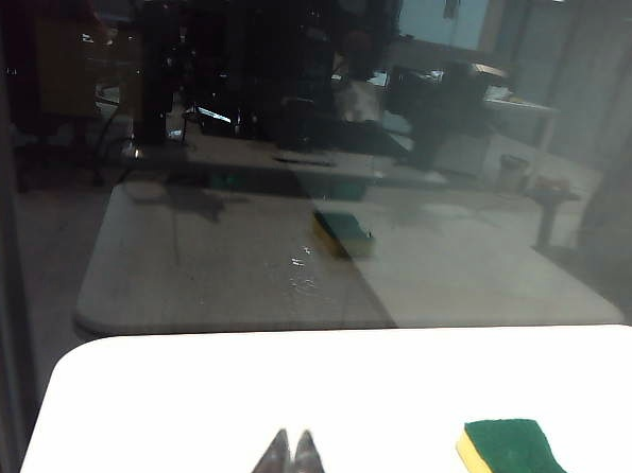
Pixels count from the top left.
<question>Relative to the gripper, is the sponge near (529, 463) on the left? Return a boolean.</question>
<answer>False</answer>
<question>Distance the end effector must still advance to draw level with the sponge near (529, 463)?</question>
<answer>181 mm.</answer>
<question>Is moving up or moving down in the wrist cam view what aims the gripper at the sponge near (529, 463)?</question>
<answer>Down.</answer>
